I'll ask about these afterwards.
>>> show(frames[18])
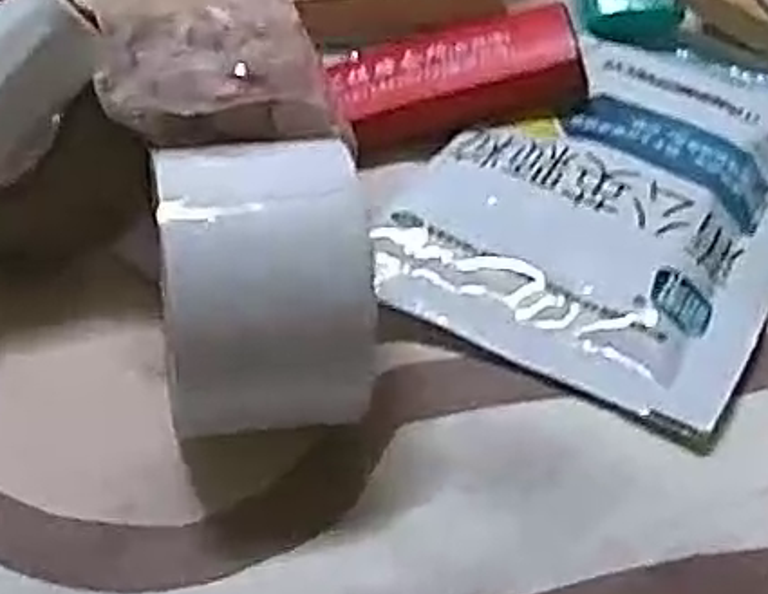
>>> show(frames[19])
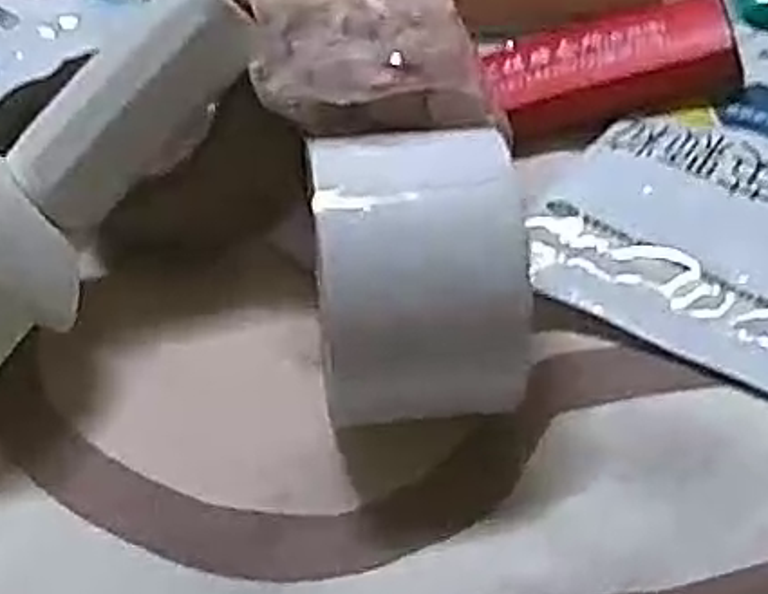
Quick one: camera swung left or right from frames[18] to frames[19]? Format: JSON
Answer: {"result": "left"}
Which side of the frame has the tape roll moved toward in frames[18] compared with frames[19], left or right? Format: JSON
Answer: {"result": "left"}
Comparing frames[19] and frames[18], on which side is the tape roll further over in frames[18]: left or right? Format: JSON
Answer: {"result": "left"}
